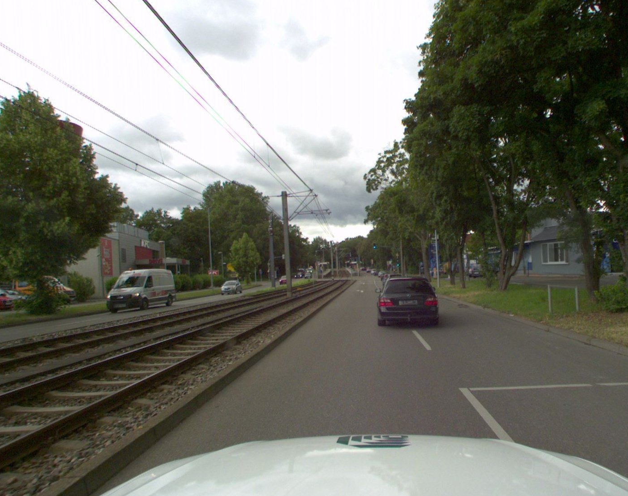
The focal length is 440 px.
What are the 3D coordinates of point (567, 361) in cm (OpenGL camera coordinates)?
(421, -185, -668)

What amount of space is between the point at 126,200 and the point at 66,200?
4.28 metres

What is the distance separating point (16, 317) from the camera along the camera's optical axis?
24.2 metres

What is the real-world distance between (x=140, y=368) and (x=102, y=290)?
4665cm

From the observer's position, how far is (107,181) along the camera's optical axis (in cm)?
2602

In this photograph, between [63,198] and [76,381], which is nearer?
[76,381]

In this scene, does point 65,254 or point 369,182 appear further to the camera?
point 369,182

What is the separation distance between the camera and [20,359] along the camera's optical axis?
8.82 m

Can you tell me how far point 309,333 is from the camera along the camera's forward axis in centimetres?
1147

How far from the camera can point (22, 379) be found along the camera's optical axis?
7.09 meters

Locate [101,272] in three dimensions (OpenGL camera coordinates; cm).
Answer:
(-1878, -231, -4196)

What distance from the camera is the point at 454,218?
23.0 m

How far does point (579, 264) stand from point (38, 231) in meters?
24.1

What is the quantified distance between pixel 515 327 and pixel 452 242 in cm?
1714

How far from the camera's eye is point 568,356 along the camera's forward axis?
7030 millimetres

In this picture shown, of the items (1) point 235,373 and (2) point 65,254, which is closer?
(1) point 235,373

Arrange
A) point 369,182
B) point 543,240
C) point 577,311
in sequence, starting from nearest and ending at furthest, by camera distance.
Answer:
point 577,311 < point 543,240 < point 369,182

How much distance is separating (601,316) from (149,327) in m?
13.9

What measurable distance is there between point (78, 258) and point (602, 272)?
26.5 m

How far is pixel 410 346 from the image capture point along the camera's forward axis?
880 cm

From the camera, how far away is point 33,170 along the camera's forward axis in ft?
78.9

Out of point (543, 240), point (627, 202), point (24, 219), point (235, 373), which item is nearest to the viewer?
point (235, 373)

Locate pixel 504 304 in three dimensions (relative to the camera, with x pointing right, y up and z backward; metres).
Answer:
(6.98, -2.01, -15.07)
